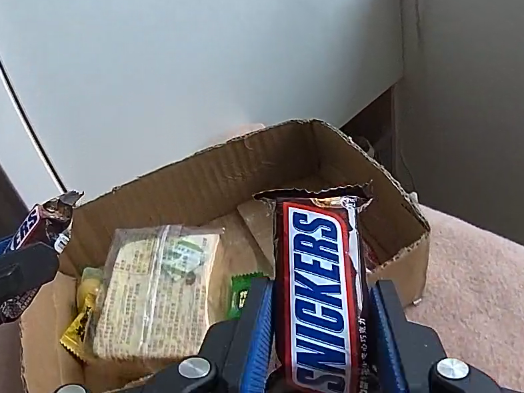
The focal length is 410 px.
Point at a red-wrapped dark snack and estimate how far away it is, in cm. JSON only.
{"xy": [320, 281], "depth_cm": 11.0}
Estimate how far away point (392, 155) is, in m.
0.894
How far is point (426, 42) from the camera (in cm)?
70.4
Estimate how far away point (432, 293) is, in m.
0.267
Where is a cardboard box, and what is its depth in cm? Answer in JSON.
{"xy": [205, 187], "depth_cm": 33.4}
